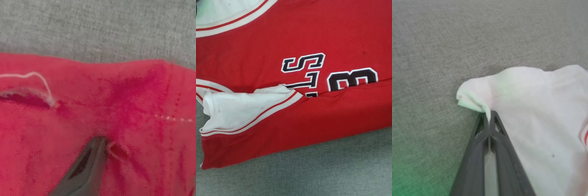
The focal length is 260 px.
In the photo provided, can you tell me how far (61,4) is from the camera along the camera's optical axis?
11.7cm

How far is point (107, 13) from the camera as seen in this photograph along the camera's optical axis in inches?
4.47

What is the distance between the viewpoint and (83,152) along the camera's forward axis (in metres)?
0.095

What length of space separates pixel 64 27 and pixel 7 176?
6.4 cm

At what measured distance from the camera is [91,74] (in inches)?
4.11

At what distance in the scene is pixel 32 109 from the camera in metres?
0.109

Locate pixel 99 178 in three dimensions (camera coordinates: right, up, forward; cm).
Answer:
(0.1, -2.8, 9.2)

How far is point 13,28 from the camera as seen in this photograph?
0.391 feet

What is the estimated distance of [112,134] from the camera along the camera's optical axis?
10.3 cm

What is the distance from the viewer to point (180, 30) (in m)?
0.107

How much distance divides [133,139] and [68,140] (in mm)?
25

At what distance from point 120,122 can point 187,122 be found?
2.6 cm

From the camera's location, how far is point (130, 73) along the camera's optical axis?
0.100m

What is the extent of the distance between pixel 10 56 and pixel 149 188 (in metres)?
0.076

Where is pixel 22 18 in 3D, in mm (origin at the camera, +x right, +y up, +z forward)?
(-31, 34, 119)

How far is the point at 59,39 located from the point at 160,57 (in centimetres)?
4.4

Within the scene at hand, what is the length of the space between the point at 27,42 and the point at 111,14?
0.123ft

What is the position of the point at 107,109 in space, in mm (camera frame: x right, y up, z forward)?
(4, -5, 104)
